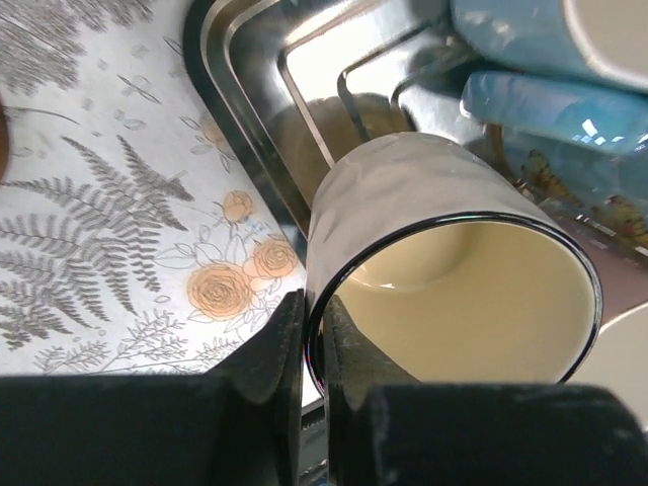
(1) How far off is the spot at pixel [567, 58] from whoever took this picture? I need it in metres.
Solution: about 0.133 metres
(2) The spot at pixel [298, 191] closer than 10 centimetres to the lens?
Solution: no
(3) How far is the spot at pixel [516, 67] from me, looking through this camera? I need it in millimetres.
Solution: about 171 millimetres
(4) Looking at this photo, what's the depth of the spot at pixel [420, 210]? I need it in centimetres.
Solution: about 11.5 centimetres
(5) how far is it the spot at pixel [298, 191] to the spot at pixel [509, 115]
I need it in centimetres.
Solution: about 12.2 centimetres
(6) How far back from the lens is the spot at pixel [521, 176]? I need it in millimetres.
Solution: about 245 millimetres
